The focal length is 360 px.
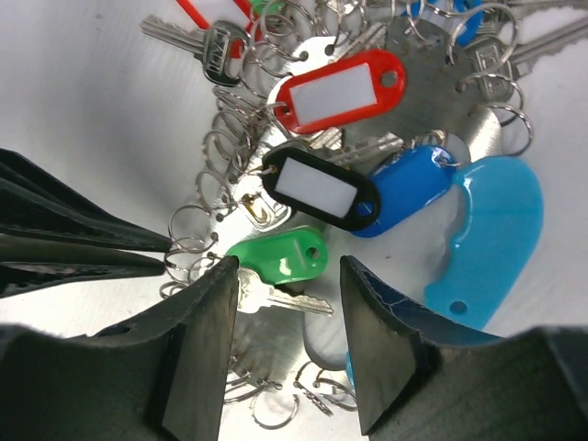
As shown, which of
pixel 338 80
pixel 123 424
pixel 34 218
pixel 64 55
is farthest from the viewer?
pixel 64 55

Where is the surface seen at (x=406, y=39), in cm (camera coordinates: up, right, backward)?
(6.5, 4.0, -12.6)

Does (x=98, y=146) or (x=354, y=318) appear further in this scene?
(x=98, y=146)

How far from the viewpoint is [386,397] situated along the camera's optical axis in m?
0.078

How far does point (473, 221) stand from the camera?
13.4 centimetres

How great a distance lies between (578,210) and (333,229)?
3.59 inches

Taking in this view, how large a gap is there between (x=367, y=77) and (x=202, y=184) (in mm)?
84

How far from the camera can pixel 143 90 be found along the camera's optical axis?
160 millimetres

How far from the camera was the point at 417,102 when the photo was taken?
0.130m

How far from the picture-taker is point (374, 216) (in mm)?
140

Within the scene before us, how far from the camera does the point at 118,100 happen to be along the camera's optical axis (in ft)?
0.538

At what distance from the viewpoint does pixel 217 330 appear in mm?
103

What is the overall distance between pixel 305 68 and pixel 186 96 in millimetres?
55

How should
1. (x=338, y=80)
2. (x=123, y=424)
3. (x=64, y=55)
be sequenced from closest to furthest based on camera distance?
(x=123, y=424) < (x=338, y=80) < (x=64, y=55)

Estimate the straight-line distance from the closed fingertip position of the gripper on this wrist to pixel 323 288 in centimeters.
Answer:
2.3

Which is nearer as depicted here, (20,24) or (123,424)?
(123,424)

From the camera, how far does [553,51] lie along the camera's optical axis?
0.402 feet

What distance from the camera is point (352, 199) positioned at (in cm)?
13.9

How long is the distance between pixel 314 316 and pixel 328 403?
0.046 meters

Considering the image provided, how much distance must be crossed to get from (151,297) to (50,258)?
0.238ft

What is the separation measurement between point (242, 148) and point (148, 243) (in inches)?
2.16

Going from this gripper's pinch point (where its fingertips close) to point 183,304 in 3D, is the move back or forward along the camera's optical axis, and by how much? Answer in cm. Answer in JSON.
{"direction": "back", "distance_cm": 5.7}

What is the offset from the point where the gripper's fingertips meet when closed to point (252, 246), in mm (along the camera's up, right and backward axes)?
(6, -16, -6)

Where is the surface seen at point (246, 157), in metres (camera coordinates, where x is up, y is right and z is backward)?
(0.027, -0.020, -0.150)

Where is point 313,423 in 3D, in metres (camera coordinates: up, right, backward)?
(-0.100, 0.010, -0.178)

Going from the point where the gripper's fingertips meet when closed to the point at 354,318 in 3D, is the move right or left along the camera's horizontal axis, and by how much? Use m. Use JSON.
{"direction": "right", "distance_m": 0.021}
